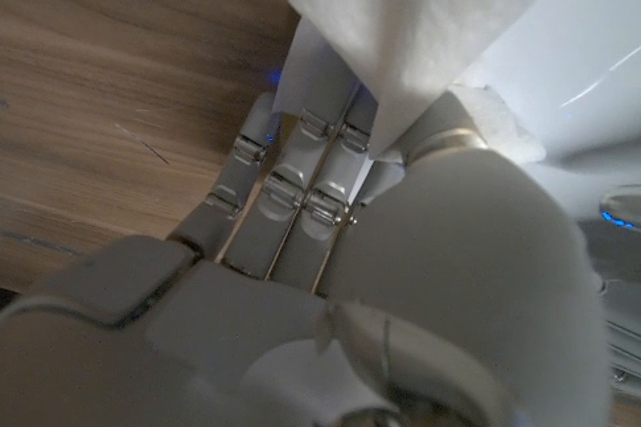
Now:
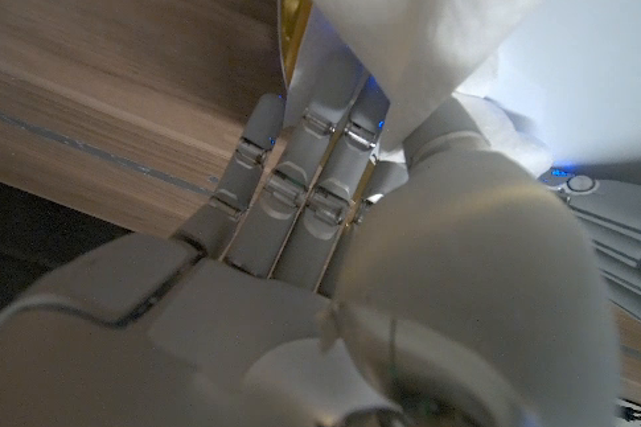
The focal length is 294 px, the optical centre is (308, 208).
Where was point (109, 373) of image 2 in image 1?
on the gripper
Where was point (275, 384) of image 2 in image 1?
moved
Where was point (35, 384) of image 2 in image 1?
on the gripper
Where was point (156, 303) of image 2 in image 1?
on the gripper
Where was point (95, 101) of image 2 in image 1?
hidden
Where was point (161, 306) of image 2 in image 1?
on the gripper
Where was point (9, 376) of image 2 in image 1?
on the gripper
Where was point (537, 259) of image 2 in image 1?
moved
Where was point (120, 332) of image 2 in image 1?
on the gripper
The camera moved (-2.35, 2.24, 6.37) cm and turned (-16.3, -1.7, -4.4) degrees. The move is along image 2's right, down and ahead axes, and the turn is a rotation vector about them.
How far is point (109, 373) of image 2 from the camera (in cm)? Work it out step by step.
Match in image 1: it moves with the camera, so can't triangulate
Estimated depth ≈ 5.0 cm
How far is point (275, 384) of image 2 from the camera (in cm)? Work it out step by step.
Match in image 1: it moved, so can't triangulate
Estimated depth ≈ 5.3 cm
